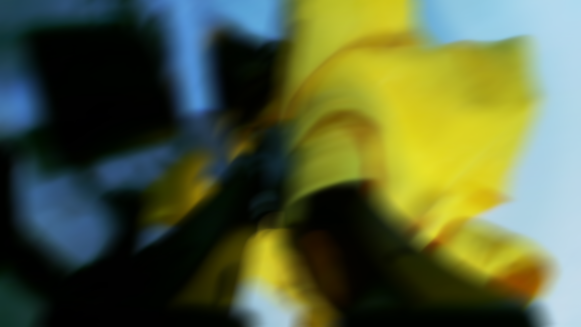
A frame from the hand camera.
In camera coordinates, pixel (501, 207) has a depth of 222 mm.
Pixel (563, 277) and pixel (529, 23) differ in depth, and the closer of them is pixel (529, 23).
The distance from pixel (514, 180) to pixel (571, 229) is 79 mm.
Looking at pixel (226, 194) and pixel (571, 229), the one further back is pixel (571, 229).
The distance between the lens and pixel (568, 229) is 228 mm.
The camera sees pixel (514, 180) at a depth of 220 mm.
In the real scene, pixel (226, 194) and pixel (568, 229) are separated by 322 mm, point to point.
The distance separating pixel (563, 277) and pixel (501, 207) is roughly 102 mm.
